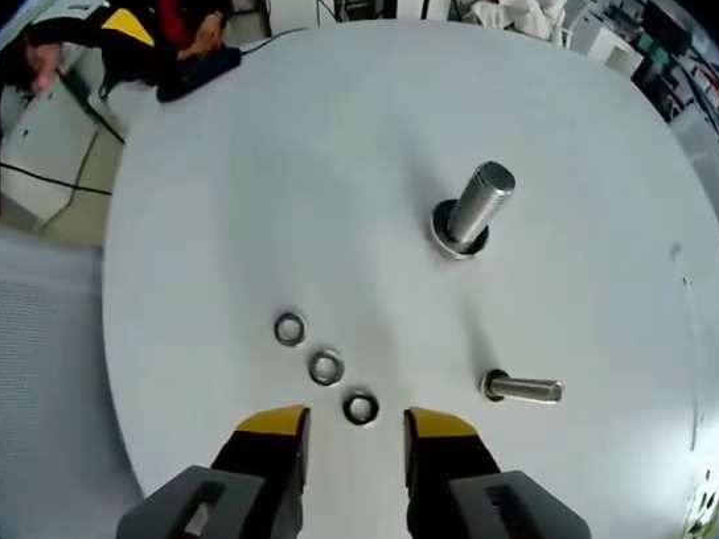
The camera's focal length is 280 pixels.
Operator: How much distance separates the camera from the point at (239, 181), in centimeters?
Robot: 18.8 cm.
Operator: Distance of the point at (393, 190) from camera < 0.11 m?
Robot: No.
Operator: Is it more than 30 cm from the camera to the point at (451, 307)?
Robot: No.
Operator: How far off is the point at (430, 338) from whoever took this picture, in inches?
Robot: About 6.0 in.
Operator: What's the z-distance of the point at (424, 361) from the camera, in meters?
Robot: 0.148 m.
